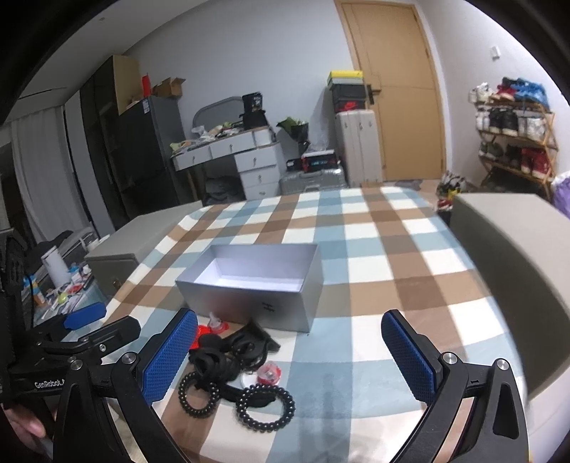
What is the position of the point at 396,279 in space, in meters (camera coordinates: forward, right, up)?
(0.283, 0.149, -0.046)

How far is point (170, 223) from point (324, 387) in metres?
0.603

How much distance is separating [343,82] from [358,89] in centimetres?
13.3

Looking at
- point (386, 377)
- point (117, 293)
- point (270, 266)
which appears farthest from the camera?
point (117, 293)

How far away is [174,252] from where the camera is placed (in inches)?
20.07

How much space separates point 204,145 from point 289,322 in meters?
1.851

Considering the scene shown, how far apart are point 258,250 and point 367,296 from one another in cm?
16.7

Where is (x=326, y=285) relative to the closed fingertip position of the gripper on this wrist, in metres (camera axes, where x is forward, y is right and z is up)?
(0.178, 0.049, -0.018)

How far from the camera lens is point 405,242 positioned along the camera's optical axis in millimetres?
356

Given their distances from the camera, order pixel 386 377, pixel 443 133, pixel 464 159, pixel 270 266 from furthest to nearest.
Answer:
pixel 443 133, pixel 464 159, pixel 270 266, pixel 386 377

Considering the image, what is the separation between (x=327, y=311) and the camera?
0.263 m

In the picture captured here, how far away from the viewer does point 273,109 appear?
72.05 inches

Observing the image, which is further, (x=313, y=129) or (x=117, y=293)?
(x=313, y=129)

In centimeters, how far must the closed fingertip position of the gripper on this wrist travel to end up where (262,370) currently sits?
10.3

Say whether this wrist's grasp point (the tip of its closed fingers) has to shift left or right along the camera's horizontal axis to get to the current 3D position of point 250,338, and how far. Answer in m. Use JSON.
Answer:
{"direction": "left", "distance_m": 0.043}

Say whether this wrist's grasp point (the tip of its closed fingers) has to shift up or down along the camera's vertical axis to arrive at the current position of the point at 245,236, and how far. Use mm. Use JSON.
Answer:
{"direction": "up", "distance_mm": 61}

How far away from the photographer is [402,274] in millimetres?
291

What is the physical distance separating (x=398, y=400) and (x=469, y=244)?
0.350 meters

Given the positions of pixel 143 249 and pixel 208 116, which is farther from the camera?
pixel 208 116

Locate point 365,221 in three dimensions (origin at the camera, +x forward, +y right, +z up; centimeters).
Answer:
(45.5, 16.1, 5.5)

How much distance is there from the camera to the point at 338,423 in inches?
5.52

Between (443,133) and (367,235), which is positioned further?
(443,133)

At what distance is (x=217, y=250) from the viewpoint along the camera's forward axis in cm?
34.7

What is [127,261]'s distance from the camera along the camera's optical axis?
0.469 meters

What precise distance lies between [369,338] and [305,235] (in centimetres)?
27.3

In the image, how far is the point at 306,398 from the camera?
6.66 inches

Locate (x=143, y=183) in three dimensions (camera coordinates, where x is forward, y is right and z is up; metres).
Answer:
(1.845, -1.534, 0.661)
